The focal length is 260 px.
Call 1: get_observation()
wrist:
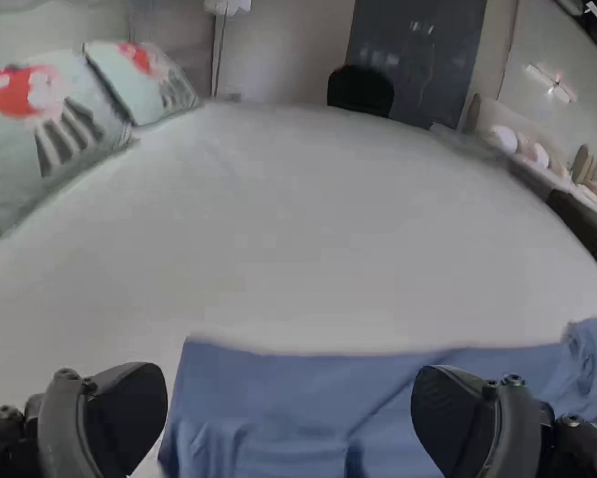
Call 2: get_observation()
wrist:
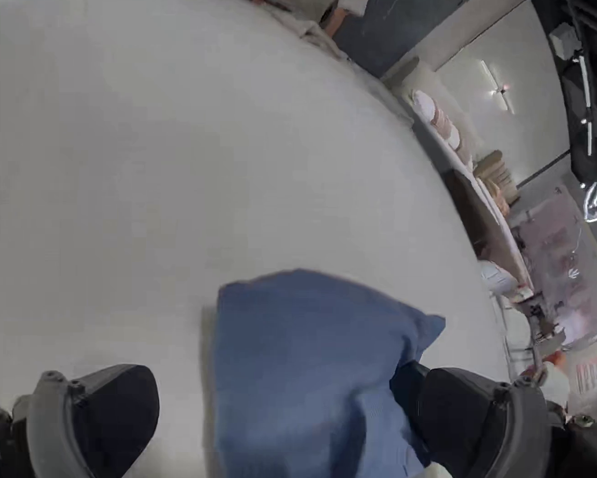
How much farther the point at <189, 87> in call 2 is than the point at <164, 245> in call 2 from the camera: 0.090 metres.
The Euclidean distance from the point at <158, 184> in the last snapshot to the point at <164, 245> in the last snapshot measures 0.047 metres.
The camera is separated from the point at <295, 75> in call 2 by 0.441 metres.
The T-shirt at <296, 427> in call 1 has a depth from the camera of 0.156 metres.
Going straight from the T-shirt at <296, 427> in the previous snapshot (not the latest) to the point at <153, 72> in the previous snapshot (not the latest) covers 1.036 metres.
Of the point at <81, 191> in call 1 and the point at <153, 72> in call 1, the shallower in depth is the point at <81, 191> in call 1.
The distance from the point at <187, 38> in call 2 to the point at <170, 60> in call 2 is 0.101 metres.
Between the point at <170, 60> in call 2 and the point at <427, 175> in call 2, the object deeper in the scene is the point at <427, 175> in call 2.
